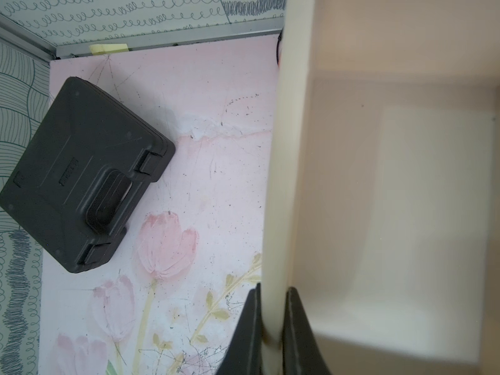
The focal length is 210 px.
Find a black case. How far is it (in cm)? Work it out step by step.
Position in the image: (95, 157)
Opposite edges: (42, 245), (126, 107)
Size in pixels = sqrt((126 - 42)**2 + (245 - 107)**2) = 162 px
True size ~ 23.1 cm
Depth = focal length * true size / size in pixels = 210 * 23.1 / 162 = 29.9 cm
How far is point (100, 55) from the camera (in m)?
0.394
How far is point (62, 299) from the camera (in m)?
0.381
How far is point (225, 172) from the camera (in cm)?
35.1
